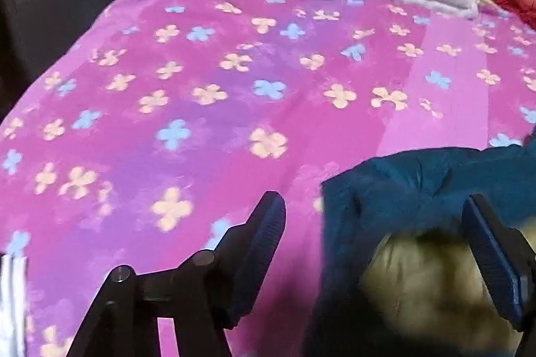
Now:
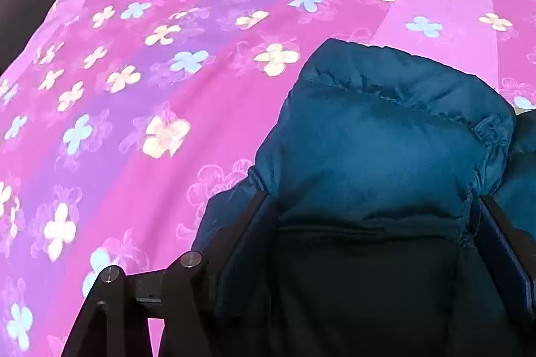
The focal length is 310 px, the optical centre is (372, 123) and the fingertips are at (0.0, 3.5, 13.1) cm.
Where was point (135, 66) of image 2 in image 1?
[219, 85]
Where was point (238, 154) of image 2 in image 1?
[328, 159]
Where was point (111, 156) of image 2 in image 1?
[217, 153]
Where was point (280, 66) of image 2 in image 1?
[344, 102]
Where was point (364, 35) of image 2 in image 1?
[398, 84]
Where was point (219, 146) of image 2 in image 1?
[313, 153]
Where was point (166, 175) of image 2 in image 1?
[276, 171]
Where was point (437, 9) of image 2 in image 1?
[446, 65]
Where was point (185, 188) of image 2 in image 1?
[291, 180]
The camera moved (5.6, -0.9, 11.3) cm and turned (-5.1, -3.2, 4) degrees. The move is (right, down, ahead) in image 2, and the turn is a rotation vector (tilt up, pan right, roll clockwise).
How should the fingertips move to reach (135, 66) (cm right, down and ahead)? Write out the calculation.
Match in image 1: (219, 85)
Lens distortion: too large to triangulate
Depth by eye ~ 22.5 cm
Right of the camera ~ -22.3 cm
Down from the camera ~ -5.4 cm
Offset = (right, down, depth) - fingertips = (-22.3, -5.4, 22.5) - (0.0, 3.5, 13.1) = (-22.3, -8.9, 9.4) cm
Between the fingers? no
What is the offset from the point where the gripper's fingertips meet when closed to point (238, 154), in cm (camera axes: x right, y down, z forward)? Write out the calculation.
Match in image 1: (328, 159)
Lens distortion: too large to triangulate
Depth by eye ~ 17.3 cm
Right of the camera ~ -8.1 cm
Down from the camera ~ 1.8 cm
Offset = (right, down, depth) - fingertips = (-8.1, 1.8, 17.3) - (0.0, 3.5, 13.1) = (-8.1, -1.7, 4.2) cm
Between the fingers? no
